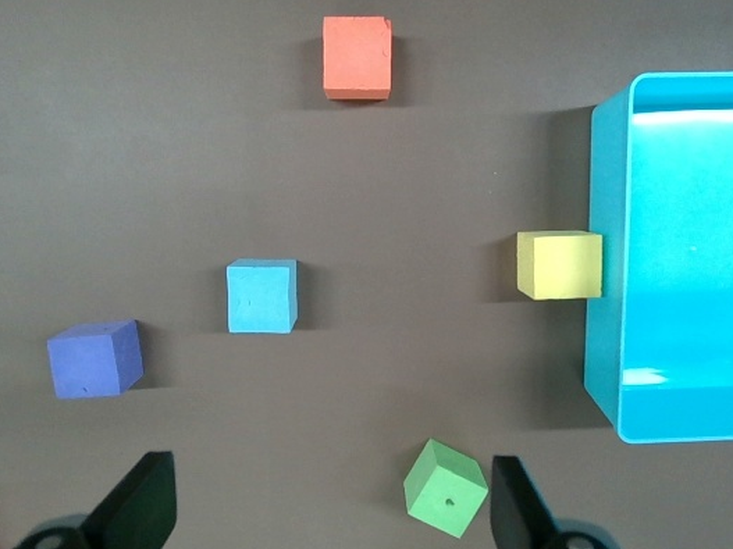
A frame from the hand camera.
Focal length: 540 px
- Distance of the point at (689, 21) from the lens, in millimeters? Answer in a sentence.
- From the lens, the point at (689, 21) is about 519 millimeters away.
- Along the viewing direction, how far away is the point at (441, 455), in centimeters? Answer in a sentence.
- From where the picture was taken, the point at (441, 455) is about 56.0 centimeters away.
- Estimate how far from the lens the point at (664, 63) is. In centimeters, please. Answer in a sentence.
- Looking through the camera, the point at (664, 63) is about 52.5 centimeters away.
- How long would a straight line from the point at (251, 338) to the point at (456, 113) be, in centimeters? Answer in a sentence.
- Between the point at (251, 338) and the point at (456, 113), the distance is 31.3 centimeters.
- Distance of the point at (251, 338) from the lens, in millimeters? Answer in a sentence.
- From the viewpoint of this photo, the point at (251, 338) is 568 millimeters away.
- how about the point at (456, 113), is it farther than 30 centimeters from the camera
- yes
